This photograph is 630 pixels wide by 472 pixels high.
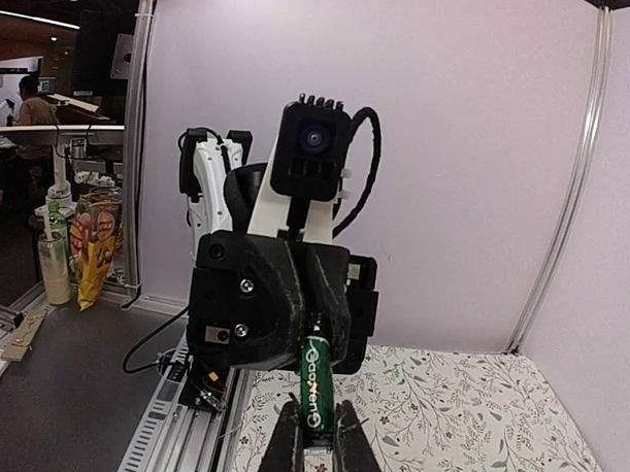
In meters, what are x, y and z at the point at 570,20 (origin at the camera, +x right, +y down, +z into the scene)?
(0.604, -0.508, 0.567)

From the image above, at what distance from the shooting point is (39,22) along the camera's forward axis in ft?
9.380

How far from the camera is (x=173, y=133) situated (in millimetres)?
664

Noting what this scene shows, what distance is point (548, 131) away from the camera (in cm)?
66.5

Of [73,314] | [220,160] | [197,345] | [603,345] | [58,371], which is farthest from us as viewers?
[73,314]

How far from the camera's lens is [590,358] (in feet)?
1.890

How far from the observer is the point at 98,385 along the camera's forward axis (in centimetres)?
50.4

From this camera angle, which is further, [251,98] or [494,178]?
[494,178]

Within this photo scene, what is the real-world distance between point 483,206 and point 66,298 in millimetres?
993

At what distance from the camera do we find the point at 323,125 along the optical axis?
0.171 meters

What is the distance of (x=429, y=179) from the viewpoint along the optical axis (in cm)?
70.9

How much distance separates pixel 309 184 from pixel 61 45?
4748 millimetres

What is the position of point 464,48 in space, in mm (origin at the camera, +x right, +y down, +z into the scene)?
(308, -384, 609)

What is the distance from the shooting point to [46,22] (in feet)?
9.485

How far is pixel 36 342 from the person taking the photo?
0.544 meters

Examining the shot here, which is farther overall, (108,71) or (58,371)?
(108,71)

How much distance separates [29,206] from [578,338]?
4.139 meters

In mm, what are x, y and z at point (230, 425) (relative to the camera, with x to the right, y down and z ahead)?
(-138, 309, 508)

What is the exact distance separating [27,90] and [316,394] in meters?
3.716

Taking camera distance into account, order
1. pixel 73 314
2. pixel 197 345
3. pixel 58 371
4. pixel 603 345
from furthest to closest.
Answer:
pixel 73 314, pixel 603 345, pixel 58 371, pixel 197 345

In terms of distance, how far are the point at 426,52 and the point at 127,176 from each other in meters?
0.673

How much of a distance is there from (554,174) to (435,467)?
68.7cm

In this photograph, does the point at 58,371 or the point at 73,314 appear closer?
the point at 58,371
